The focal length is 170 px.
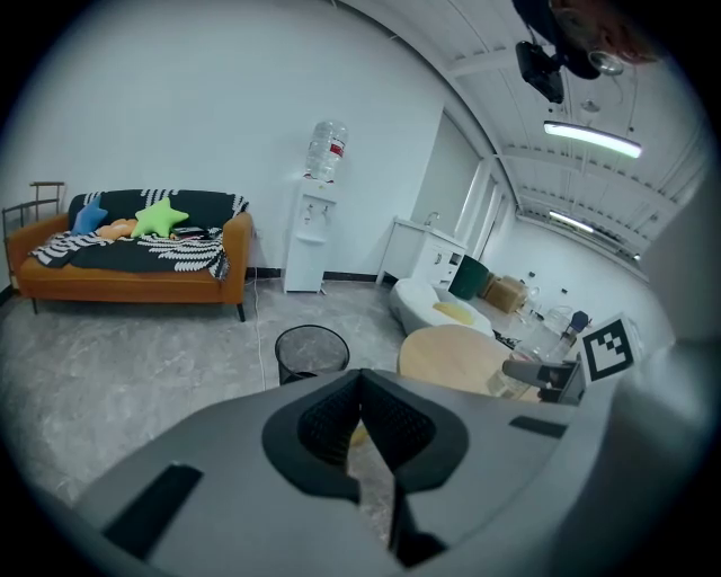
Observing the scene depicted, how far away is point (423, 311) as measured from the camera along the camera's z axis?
106.3 cm

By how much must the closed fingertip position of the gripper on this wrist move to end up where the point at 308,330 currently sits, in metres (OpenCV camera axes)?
(-0.186, 0.086, 0.474)

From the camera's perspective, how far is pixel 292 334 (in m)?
0.54

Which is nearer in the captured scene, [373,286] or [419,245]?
[419,245]

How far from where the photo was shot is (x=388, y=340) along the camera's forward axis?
42.21 inches

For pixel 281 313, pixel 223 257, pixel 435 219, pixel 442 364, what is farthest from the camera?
pixel 435 219

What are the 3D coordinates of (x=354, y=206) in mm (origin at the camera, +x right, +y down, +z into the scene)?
(-35, -784, 1469)

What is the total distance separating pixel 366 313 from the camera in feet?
4.31

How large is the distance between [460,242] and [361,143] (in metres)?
1.54

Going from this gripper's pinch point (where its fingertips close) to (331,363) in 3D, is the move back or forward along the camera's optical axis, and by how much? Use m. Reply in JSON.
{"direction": "forward", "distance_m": 0.511}

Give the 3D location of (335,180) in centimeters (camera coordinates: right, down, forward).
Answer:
(-19.2, -92.6, 126.4)

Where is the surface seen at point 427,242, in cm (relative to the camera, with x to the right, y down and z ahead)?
(65.4, -46.1, 150.2)

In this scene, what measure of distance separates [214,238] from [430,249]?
5.740 feet

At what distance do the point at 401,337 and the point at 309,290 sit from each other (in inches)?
31.39

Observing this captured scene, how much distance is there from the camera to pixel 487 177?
2.33 m

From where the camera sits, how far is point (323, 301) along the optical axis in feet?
4.29

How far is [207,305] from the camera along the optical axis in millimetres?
825

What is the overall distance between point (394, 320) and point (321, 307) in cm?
58.6

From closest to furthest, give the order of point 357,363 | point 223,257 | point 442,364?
point 442,364 < point 223,257 < point 357,363

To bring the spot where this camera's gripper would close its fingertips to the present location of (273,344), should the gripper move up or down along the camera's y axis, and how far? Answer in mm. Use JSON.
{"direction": "down", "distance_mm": 208}

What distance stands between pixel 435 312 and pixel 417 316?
148 millimetres

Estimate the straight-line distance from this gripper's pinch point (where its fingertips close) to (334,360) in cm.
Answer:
54.5

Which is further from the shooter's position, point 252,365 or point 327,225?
point 327,225

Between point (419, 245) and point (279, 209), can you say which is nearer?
point (279, 209)

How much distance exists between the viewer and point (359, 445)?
1.501 ft

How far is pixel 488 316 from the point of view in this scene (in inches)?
88.57

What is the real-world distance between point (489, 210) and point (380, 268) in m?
3.34
